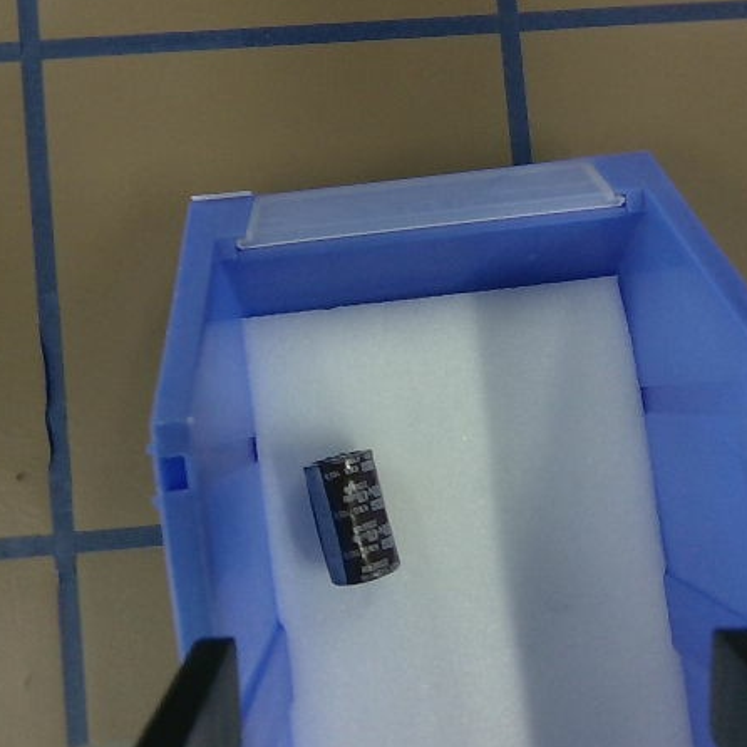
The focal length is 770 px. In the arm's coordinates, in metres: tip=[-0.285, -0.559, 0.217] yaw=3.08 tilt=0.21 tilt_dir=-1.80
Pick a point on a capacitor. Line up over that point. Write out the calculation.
Capacitor: at (360, 551)
Where the gripper would land: (423, 536)
Error right in the picture ≈ -0.029 m
Error up in the picture ≈ -0.003 m
Picture right, in the arm's axes = (cos(yaw), sin(yaw)) = (cos(3.08), sin(3.08)) = (-0.998, 0.062)
Picture up, in the arm's axes = (-sin(yaw), cos(yaw)) = (-0.062, -0.998)
Move = error right × picture right + error up × picture up = -0.029 × (-0.998, 0.062) + (-0.003) × (-0.062, -0.998) = (0.029, 0.001) m
Target = tip + move = (-0.285, -0.559) + (0.029, 0.001) = (-0.256, -0.558) m
Distance to move = √(0.029² + 0.001²) = 0.029 m
Lined up before moving (within 0.02 m)? 0.029 ≥ 0.02, so no
